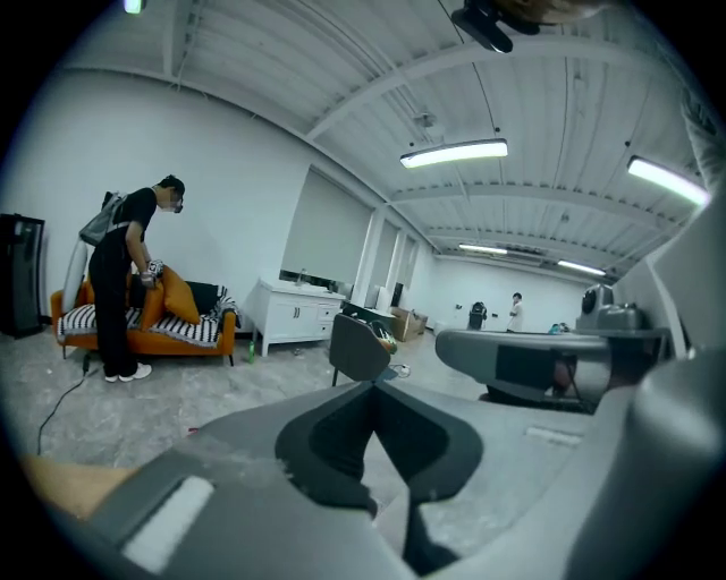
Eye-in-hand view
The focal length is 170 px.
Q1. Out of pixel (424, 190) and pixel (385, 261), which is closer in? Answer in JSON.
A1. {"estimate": "pixel (424, 190)"}

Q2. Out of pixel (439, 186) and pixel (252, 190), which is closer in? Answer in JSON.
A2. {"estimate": "pixel (252, 190)"}

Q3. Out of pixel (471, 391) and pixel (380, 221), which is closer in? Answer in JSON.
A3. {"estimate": "pixel (471, 391)"}

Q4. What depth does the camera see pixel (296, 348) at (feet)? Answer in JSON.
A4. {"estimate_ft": 6.7}

